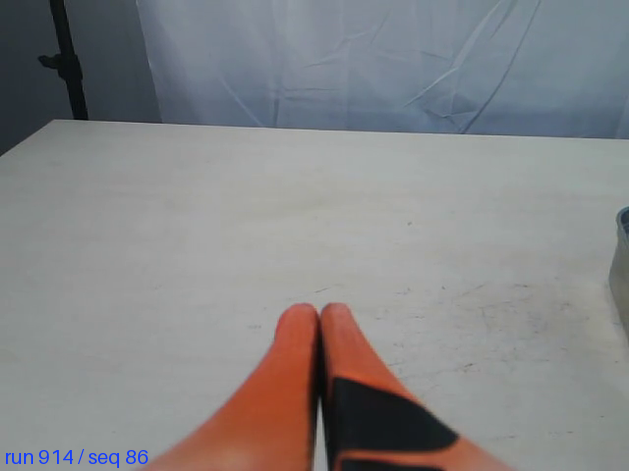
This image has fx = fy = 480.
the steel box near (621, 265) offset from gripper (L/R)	0.234 m right.
